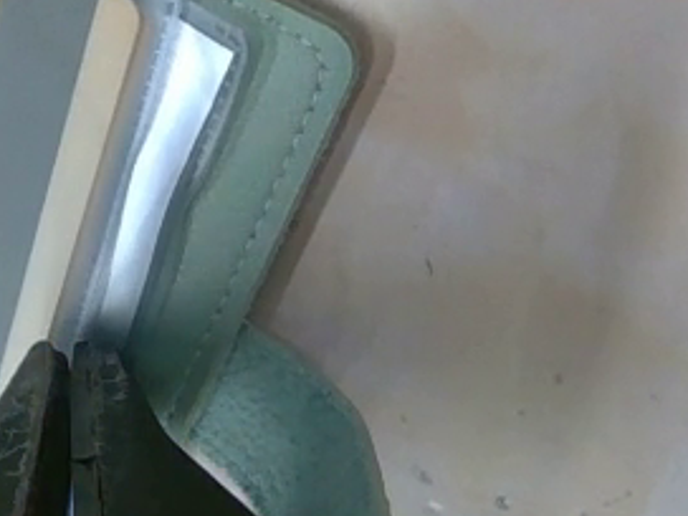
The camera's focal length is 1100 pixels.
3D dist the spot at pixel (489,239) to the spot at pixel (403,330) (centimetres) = 1.6
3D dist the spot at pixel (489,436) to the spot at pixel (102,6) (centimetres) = 6.9
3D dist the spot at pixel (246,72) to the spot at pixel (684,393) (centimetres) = 5.9
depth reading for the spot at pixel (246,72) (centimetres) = 12.8
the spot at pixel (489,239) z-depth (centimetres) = 12.9
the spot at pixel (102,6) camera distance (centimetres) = 12.7
